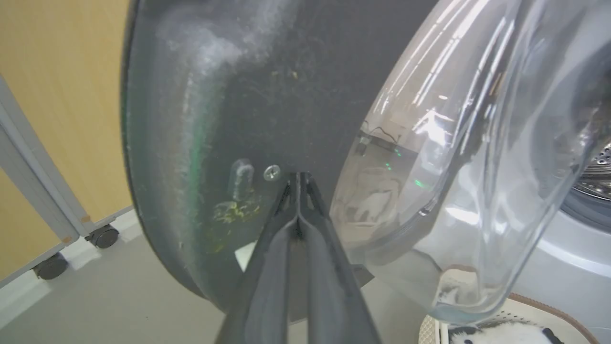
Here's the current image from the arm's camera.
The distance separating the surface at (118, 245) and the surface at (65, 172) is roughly 25.7 cm.
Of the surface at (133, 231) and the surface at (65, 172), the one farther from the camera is the surface at (133, 231).
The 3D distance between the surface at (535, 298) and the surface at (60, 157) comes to 109.0 cm.
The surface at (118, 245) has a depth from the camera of 66.1 cm.
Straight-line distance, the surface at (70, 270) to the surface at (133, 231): 17.1 cm.
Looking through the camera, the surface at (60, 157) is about 50.5 cm away.
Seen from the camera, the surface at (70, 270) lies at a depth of 59.3 cm.
